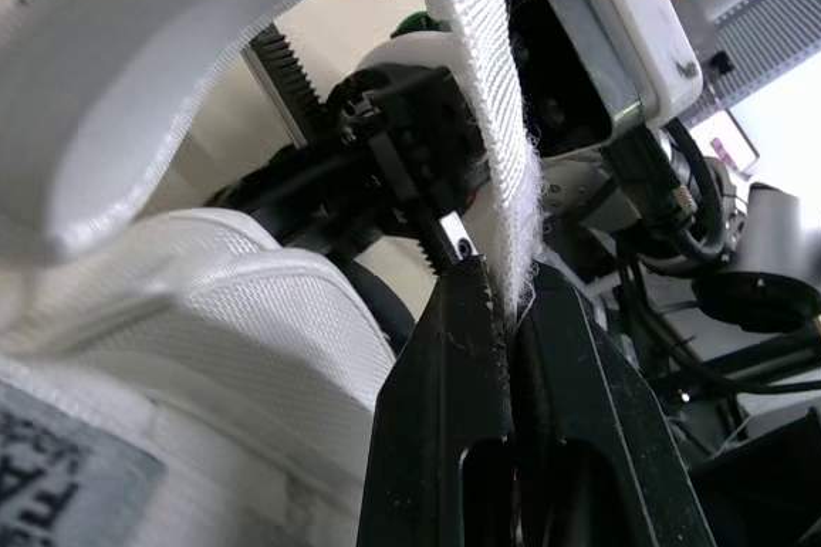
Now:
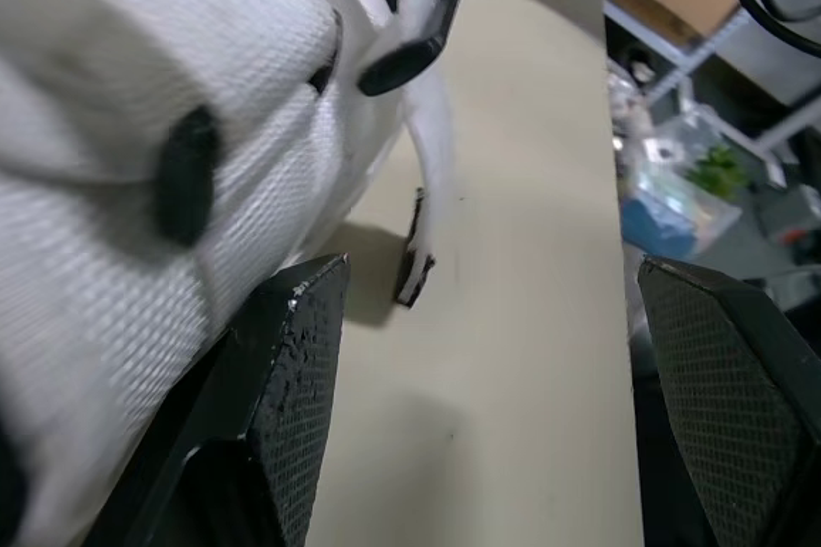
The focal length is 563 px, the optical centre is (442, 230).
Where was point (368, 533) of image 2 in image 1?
out of view
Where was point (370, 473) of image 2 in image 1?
out of view
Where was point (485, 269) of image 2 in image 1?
out of view
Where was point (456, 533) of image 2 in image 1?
out of view
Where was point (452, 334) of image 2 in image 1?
out of view
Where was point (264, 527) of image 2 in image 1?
on the gripper
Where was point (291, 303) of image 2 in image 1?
on the gripper
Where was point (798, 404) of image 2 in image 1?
on the gripper
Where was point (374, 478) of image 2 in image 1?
out of view
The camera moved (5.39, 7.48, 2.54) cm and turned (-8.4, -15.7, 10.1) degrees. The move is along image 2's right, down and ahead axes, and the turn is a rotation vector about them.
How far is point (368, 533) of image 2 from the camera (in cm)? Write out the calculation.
In image 1: out of view, so can't triangulate
Estimated depth ≈ 9.6 cm
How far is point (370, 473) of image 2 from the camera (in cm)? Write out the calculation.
In image 1: out of view, so can't triangulate
Estimated depth ≈ 10.3 cm
